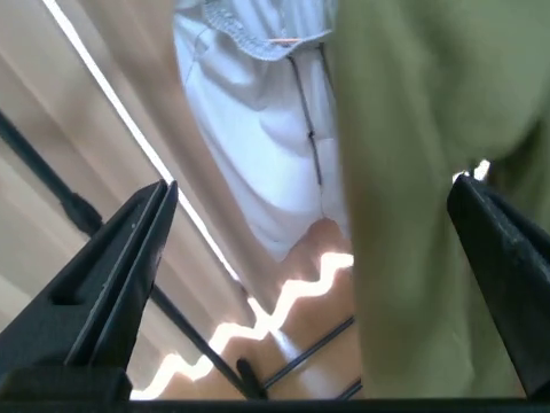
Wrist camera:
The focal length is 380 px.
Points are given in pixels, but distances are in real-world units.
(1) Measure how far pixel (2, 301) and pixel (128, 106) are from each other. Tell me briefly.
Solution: Approximately 0.460 m.
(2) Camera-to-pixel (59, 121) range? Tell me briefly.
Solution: Looks like 0.610 m.
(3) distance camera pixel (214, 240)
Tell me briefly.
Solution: I'd say 0.929 m.
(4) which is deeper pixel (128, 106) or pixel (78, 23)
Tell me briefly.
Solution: Pixel (128, 106) is more distant.
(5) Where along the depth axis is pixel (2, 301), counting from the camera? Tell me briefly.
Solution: Roughly 0.732 m.
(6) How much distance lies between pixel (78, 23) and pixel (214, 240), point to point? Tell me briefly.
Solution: Roughly 0.536 m in a straight line.
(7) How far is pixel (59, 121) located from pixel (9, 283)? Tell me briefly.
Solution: ~0.347 m
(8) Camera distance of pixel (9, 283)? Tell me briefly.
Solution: About 0.720 m from the camera.
